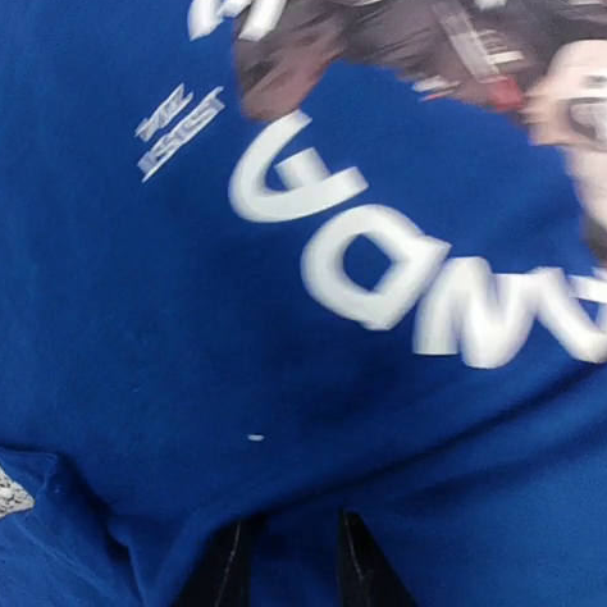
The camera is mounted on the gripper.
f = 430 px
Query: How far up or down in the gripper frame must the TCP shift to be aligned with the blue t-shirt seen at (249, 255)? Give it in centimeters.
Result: 5.5 centimeters up
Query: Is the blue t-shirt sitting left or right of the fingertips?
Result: left
